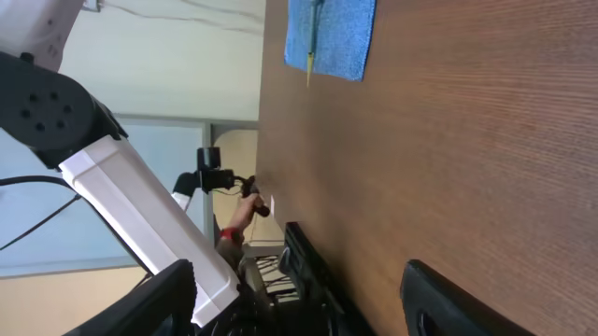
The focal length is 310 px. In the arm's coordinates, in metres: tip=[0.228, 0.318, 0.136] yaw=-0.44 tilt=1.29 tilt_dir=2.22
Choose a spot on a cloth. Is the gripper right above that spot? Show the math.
Cloth: at (336, 38)
Where the gripper would land: (597, 238)
Offset right in the image: about -0.277 m
Offset up in the image: about 0.194 m
Image right, in the arm's axes = (cos(yaw), sin(yaw)) = (cos(-0.44), sin(-0.44)) = (0.905, -0.426)
Image up, in the arm's axes = (-sin(yaw), cos(yaw)) = (0.426, 0.905)
Move = offset right * image right + offset up * image up = -0.277 * (0.905, -0.426) + 0.194 * (0.426, 0.905) = (-0.168, 0.294) m
Target = tip + move = (0.228, 0.318) + (-0.168, 0.294) = (0.060, 0.612) m
Length of the move = sqrt((-0.168)^2 + 0.294^2) = 0.339 m
Lined up (within 0.02 m)? 0.339 >= 0.02, so no
